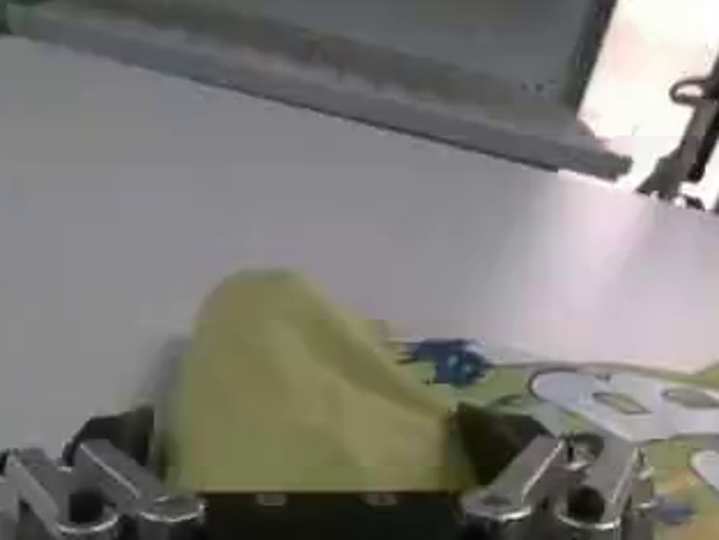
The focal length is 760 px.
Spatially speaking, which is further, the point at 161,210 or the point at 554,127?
the point at 554,127

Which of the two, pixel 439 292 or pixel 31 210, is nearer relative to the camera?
pixel 31 210

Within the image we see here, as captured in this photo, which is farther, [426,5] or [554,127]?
[426,5]

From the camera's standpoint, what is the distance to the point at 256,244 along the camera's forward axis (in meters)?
0.371

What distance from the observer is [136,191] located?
38.9 cm

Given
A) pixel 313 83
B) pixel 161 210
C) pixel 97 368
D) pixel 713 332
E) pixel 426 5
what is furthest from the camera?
pixel 426 5

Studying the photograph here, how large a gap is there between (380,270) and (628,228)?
264mm

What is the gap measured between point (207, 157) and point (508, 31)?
1049 mm

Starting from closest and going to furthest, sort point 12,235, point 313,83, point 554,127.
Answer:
point 12,235 < point 313,83 < point 554,127

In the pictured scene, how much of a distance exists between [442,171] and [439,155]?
5.3cm

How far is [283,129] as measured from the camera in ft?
1.867

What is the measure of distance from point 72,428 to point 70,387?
0.80 inches

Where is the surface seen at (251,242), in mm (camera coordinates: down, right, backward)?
(-14, -54, -372)

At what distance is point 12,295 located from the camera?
0.887 ft

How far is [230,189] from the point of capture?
1.397ft

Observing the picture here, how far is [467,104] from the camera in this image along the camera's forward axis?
1.175 meters

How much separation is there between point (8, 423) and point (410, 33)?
127.9 cm

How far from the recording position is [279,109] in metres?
0.623

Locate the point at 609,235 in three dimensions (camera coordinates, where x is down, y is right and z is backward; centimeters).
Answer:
(-2.4, 16.9, -54.2)

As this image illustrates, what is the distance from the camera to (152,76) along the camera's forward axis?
610 millimetres

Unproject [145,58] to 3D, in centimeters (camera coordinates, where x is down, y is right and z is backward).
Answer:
(-30.1, -30.5, -104.1)

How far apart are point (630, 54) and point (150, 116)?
117.4 centimetres

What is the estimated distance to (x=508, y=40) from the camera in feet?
4.571
